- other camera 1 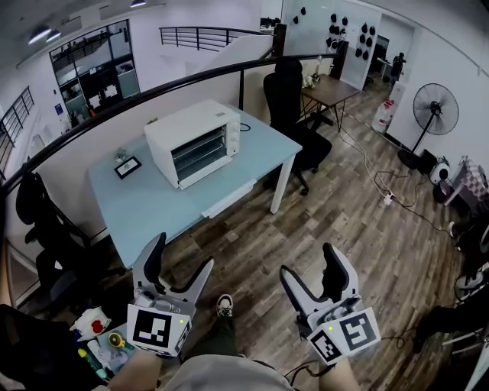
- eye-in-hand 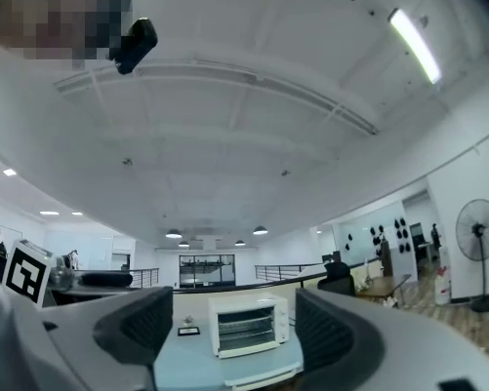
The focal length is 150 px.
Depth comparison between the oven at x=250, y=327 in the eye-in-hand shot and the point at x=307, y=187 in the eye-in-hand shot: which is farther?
It would be the point at x=307, y=187 in the eye-in-hand shot.
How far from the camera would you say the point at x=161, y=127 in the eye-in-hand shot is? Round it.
About 2.4 metres from the camera.
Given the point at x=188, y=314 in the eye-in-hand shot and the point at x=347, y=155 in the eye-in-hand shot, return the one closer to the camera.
The point at x=188, y=314 in the eye-in-hand shot, by the look of it.
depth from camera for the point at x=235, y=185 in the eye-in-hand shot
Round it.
Depth: 4.3 metres.
